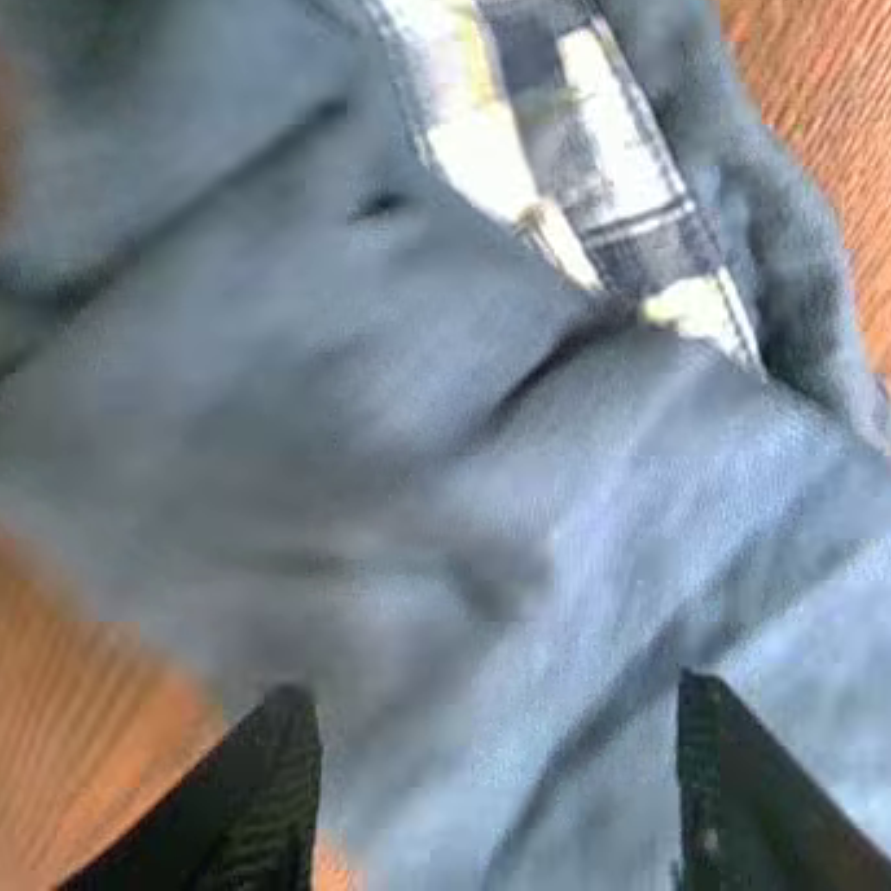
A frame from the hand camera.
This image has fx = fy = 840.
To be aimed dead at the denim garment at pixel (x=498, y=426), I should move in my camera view up.
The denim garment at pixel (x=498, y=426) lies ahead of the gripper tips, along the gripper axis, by 0.033 m.
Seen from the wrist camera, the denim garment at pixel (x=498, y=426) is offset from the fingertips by 0.005 m to the right.
